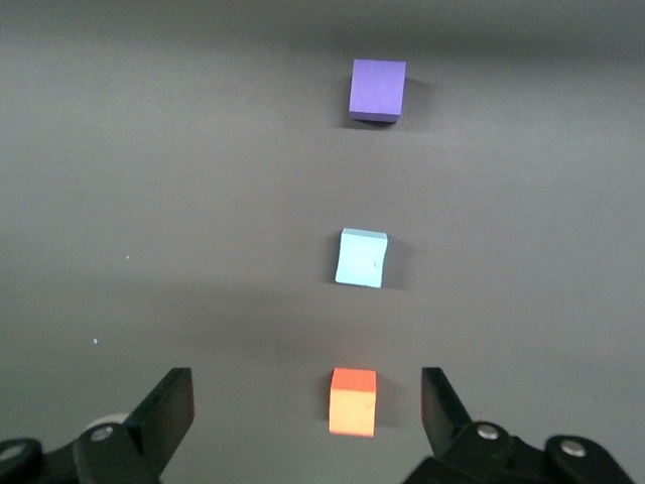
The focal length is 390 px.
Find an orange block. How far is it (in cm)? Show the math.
Location: (353, 398)
Edge pixels: (351, 433), (354, 369)
Apparent span = sqrt((354 - 351)^2 + (433 - 369)^2) = 64 px
Actual span: about 8.6 cm
Depth = focal length * actual span / apparent span = 390 * 8.6 / 64 = 52.4 cm
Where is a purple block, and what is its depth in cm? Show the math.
Location: (377, 80)
Edge pixels: (351, 88), (402, 92)
Apparent span = sqrt((402 - 351)^2 + (92 - 88)^2) = 51 px
Actual span: about 6.1 cm
Depth = focal length * actual span / apparent span = 390 * 6.1 / 51 = 46.6 cm
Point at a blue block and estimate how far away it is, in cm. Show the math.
Location: (364, 247)
Edge pixels: (358, 284), (365, 230)
Apparent span = sqrt((365 - 358)^2 + (284 - 230)^2) = 54 px
Actual span: about 7.2 cm
Depth = focal length * actual span / apparent span = 390 * 7.2 / 54 = 52.0 cm
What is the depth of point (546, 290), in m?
0.530
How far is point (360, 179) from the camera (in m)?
0.536
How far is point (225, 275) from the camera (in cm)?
57.6
